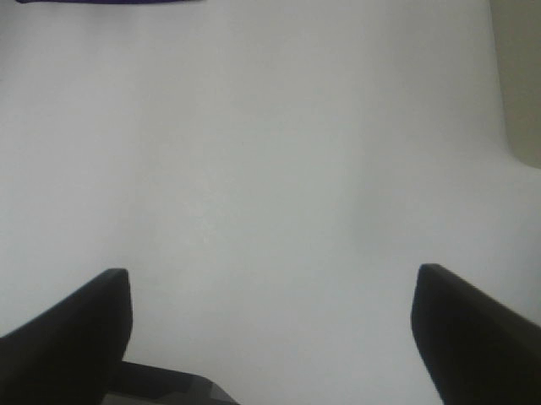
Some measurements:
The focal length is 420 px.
1. Tell me: the point at column 431, row 305 or the beige box at pixel column 521, row 76, which is nearer the camera?
the point at column 431, row 305
2. Report the depth value at the point at column 270, row 60.
39.4 cm
3. Is the separation between the point at column 422, row 94 and the camera under 20 cm? Return a boolean.
false
4. Give me the range from the camera to the point at column 22, row 94.
41.0 cm
5. Tell me the distance from the camera to the point at column 217, row 120.
39.8 cm
6. What's the depth of the point at column 354, row 235 in this frame?
39.1 cm
7. Tell me if the point at column 370, row 172 is nearer to the camera than 20 cm. Return a boolean.
false
